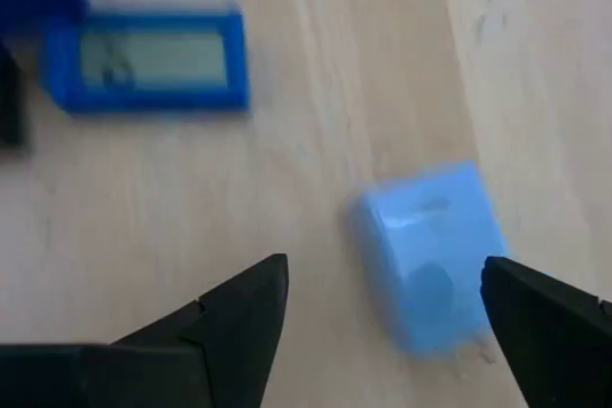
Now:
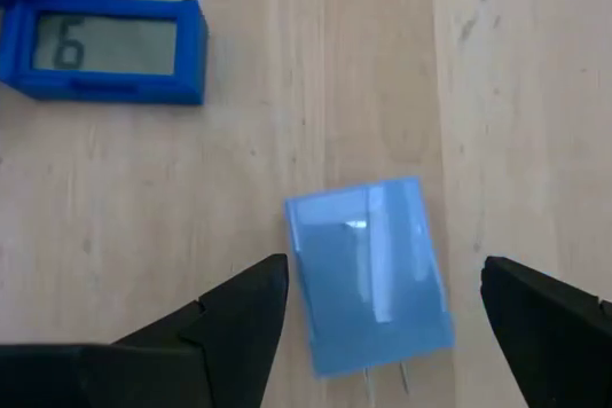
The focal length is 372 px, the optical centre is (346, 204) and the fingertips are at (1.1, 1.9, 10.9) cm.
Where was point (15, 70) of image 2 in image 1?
[67, 90]
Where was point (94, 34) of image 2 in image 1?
[142, 51]
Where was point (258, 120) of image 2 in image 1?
[305, 123]
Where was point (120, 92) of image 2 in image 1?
[171, 104]
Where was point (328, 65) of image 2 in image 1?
[362, 67]
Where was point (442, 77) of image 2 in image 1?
[464, 72]
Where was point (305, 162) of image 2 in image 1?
[355, 159]
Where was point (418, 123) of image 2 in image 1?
[449, 118]
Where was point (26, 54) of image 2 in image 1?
[76, 74]
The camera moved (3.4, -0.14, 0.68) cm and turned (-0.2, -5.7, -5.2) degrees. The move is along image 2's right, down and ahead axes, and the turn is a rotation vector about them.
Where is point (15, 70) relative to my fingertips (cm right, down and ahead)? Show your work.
Same point in image 1: (67, 90)
Lens distortion: small
Without the rotation = (67, 90) rotated by (0.2, 5.7, 5.2) degrees = (131, 74)
Parallax in x = 131 - 15 = 116 px
Pixels from centre = 131 - 346 = -215 px
Depth = (focal length * move right - pixels from centre * move ahead) / parallax = (372 * 3.4 - (-215) * 0.68) / 116 = (1264.8 - (-146.2)) / 116 = 1411 / 116 = 12.2 cm
Right of the camera ~ -11.0 cm
Down from the camera ~ -4.5 cm
From the fingertips = (right, down, depth) - fingertips = (-11.0, -4.5, 12.2) - (1.1, 1.9, 10.9) = (-12.1, -6.4, 1.3) cm
Between the fingers? no
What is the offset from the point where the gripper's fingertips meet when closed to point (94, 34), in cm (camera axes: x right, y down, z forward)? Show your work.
Same point in image 1: (142, 51)
Lens distortion: small
Without the rotation = (142, 51) rotated by (0.2, 5.7, 5.2) degrees = (201, 41)
Parallax in x = 201 - 94 = 107 px
Pixels from centre = 201 - 346 = -145 px
Depth = (focal length * move right - pixels from centre * move ahead) / parallax = (372 * 3.4 - (-145) * 0.68) / 107 = (1264.8 - (-98.6)) / 107 = 1363.4 / 107 = 12.7 cm
Right of the camera = (x - centre x) * depth / focal length = (94 - 346) * 12.7 / 372 = -8.6 cm
Down from the camera = (y - centre y) * depth / focal length = (34 - 204) * 12.7 / 372 = -5.8 cm
From the fingertips = (right, down, depth) - fingertips = (-8.6, -5.8, 12.7) - (1.1, 1.9, 10.9) = (-9.7, -7.7, 1.8) cm
Between the fingers? no
